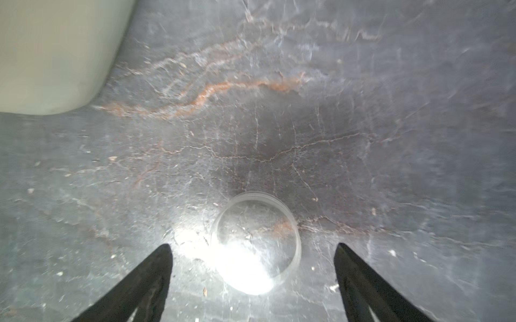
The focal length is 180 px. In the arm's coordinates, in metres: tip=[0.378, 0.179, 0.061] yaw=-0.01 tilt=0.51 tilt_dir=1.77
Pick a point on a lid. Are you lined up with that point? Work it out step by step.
Lid: pixel (251, 220)
Where the gripper would land: (261, 228)
Gap right in the picture ≈ -0.008 m
Gap up in the picture ≈ 0.005 m
Picture right, in the arm's axes = (cos(yaw), sin(yaw)) = (cos(-0.01), sin(-0.01)) = (1.000, -0.010)
Picture up, in the arm's axes = (-sin(yaw), cos(yaw)) = (0.010, 1.000)
Move = gap right × picture right + gap up × picture up = -0.008 × (1.000, -0.010) + 0.005 × (0.010, 1.000) = (-0.008, 0.005) m
Target = tip + move = (0.378, 0.179) + (-0.008, 0.005) = (0.370, 0.184) m
Length of the move = √((-0.008)² + 0.005²) = 0.009 m
Lined up (within 0.02 m)? 0.009 < 0.02, so yes
